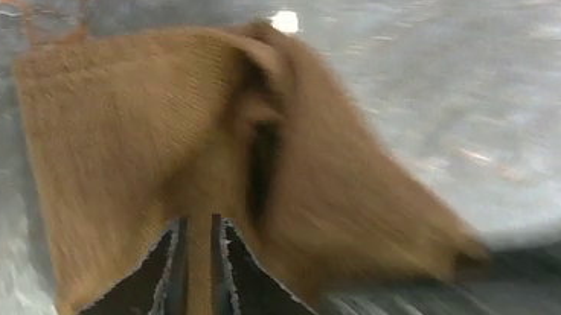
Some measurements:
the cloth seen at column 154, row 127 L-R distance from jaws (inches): left 0.4
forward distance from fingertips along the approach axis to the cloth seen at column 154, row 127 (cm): 2.2
